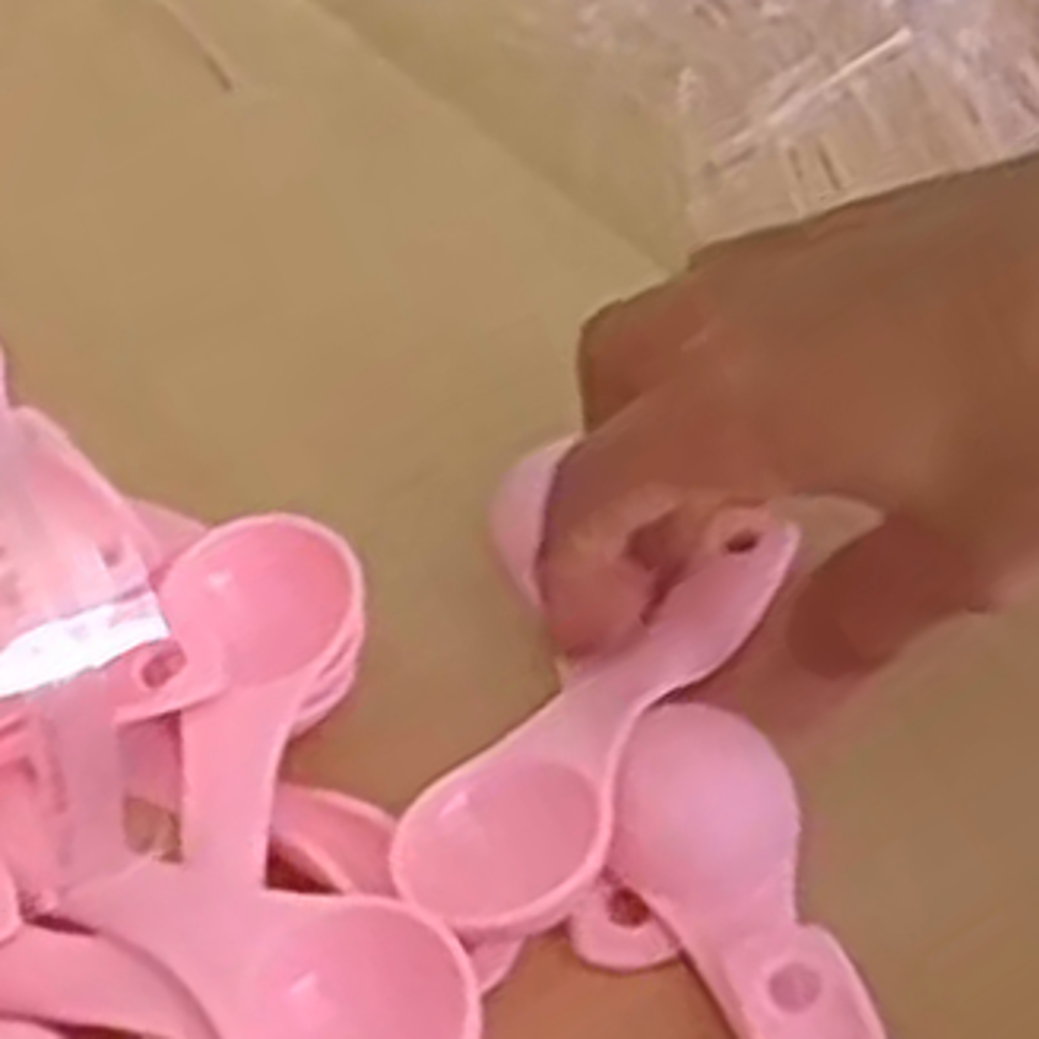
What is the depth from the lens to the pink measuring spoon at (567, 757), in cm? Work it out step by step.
Edges: (392, 875), (796, 539)
Actual span parallel to the image plane ≈ 9.2 cm
Span in pixels = √((796 − 392)² + (875 − 539)²) = 525 px
Focal length ≈ 2060 px
Distance from the camera = focal length × actual span / span in pixels = 2060 × 9.2 / 525 = 36.1 cm
